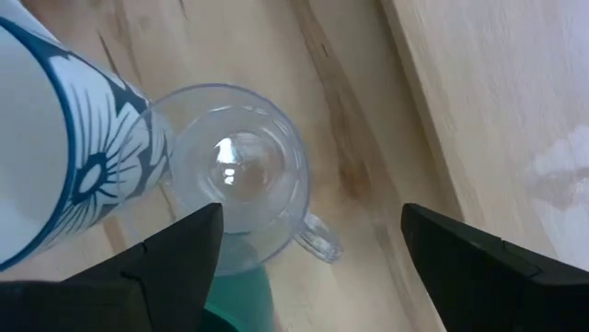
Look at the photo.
What translation of the gripper, in its own frame, lands the fingertips on the flowered mug (inches)? Answer: left: 3.0, up: 1.6, back: 0.2
